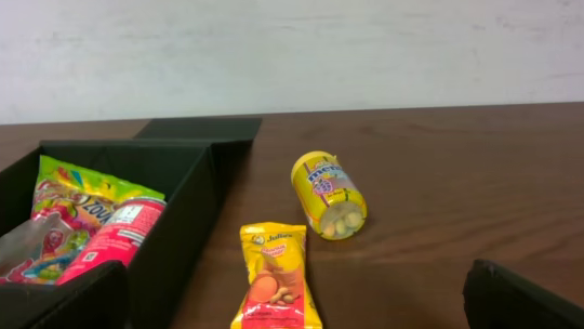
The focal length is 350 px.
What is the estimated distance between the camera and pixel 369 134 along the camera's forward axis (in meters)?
0.529

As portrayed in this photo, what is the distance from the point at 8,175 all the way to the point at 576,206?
0.580 m

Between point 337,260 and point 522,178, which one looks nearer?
point 337,260

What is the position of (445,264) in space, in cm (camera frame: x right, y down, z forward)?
(13.6, 8.9, 31.1)

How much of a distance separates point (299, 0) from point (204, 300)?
0.435m

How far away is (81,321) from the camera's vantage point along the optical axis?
7.8cm

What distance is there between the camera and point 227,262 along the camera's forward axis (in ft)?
1.078

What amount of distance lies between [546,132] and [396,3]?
0.290 metres

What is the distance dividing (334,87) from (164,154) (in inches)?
12.89

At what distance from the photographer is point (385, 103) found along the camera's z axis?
602mm

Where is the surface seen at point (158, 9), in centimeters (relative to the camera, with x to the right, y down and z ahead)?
(-20.7, -24.1, 53.7)

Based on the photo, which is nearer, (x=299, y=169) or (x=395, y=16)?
(x=299, y=169)

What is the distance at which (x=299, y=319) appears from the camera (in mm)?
250

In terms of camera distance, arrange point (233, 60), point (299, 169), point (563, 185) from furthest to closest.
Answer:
point (233, 60) → point (563, 185) → point (299, 169)

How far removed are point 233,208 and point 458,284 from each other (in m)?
0.235

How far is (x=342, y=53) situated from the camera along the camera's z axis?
56.2cm

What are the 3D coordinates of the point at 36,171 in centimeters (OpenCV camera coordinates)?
(-27.5, 0.8, 37.4)

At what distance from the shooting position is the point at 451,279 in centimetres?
29.7

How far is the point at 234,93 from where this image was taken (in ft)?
1.984

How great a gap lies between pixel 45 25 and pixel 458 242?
66.8cm

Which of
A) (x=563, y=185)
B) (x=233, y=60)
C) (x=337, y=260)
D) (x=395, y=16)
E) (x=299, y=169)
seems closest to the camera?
(x=337, y=260)

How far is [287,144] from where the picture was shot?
516 mm

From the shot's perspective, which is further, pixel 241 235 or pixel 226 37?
pixel 226 37
